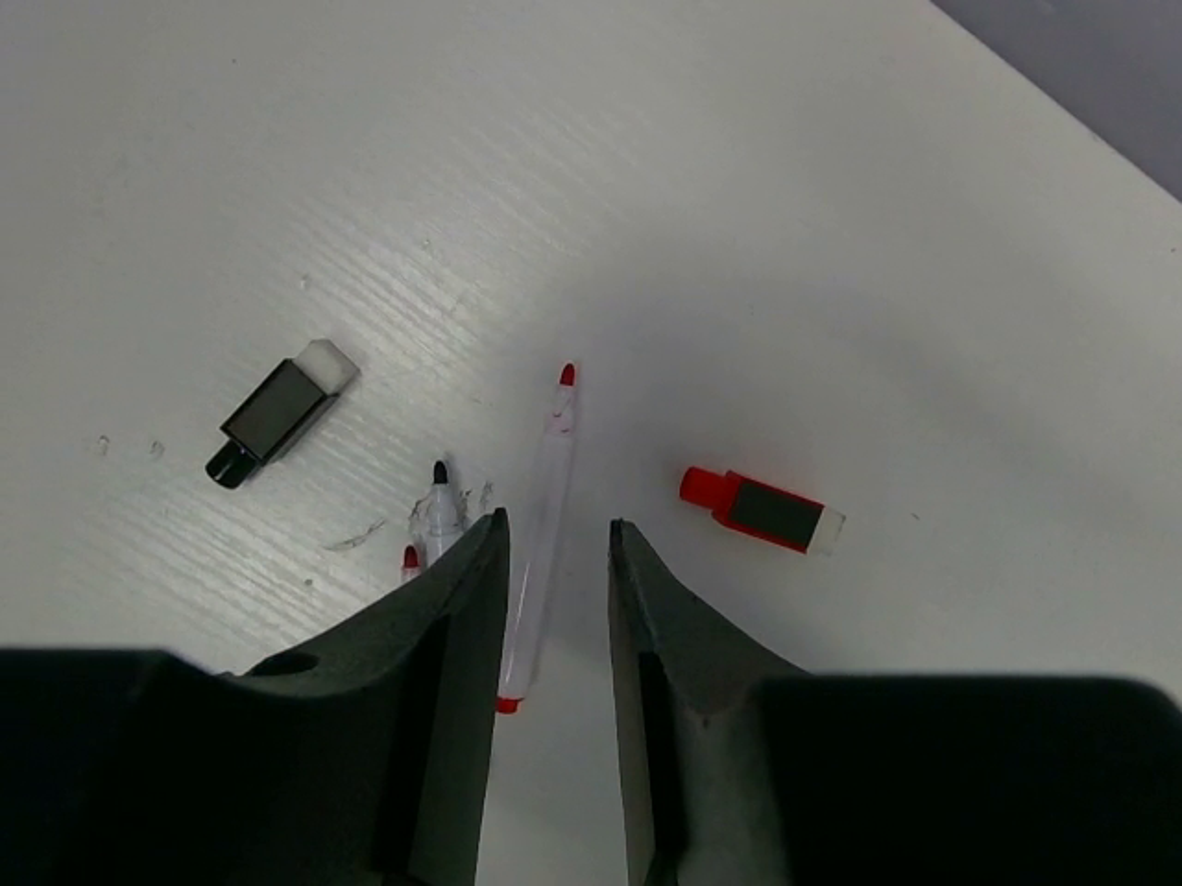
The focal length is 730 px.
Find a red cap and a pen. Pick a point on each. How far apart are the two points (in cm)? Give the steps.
Red cap: at (704, 488), depth ~ 17.9 cm
Pen: at (530, 571), depth ~ 18.4 cm
Gap across the image ~ 4.8 cm
Depth gap = 18.4 - 17.9 = 0.5 cm
Distance = sqrt(gap across the image**2 + depth gap**2) = sqrt(4.8**2 + 0.5**2) = 4.8 cm
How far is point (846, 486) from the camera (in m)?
0.189
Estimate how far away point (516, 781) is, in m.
0.192
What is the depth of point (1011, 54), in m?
0.187
